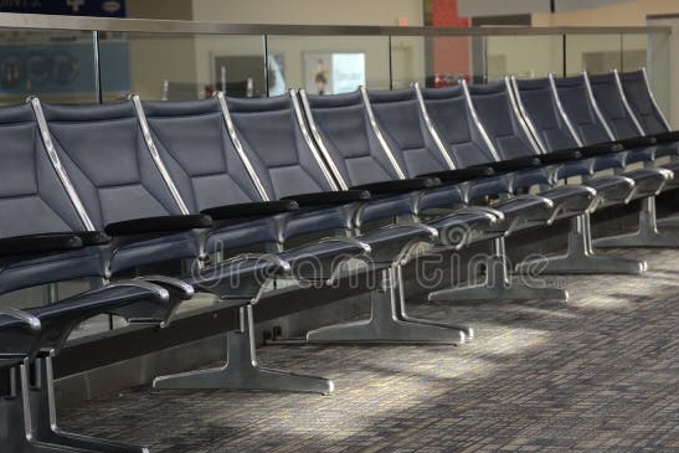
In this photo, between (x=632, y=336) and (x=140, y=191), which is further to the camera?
(x=632, y=336)

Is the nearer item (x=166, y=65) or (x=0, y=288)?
(x=0, y=288)

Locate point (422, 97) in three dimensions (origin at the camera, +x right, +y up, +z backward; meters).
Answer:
(0.36, 0.56, -6.11)

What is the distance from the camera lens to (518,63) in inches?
302

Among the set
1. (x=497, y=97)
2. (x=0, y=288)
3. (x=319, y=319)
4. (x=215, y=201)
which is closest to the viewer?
(x=0, y=288)

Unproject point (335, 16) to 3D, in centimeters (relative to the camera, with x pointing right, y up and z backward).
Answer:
(-4, 221, -1493)

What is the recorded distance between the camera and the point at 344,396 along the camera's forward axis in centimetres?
436

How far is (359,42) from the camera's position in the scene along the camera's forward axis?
6353mm

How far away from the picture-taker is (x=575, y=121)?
24.6ft

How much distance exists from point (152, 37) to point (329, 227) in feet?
2.98

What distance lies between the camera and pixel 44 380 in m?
3.66

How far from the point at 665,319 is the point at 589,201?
1.07 metres

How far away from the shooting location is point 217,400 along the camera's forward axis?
14.4 feet

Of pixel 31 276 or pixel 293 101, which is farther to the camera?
pixel 293 101

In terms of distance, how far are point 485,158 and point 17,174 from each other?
112 inches

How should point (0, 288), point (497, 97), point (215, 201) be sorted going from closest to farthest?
point (0, 288), point (215, 201), point (497, 97)

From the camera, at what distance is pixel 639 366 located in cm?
460

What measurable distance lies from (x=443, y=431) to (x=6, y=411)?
1.16 metres

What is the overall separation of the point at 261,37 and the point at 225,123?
32.1 inches

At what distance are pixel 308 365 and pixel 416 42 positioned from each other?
2.36 m

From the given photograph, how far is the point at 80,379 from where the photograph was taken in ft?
14.5

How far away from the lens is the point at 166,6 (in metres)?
12.9

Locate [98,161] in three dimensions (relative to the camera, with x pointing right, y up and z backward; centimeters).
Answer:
(-73, 19, -430)
